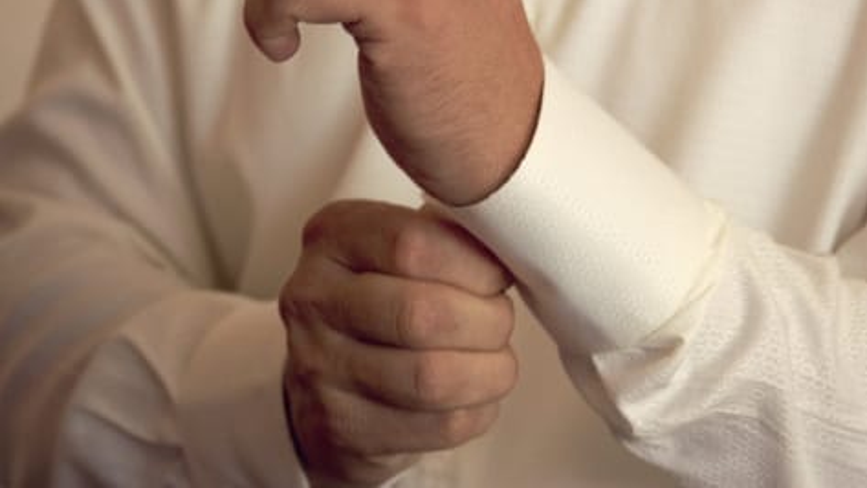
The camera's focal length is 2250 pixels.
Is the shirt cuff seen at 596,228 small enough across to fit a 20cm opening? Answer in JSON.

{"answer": true}

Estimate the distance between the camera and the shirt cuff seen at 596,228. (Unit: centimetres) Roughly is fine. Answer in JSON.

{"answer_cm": 86}

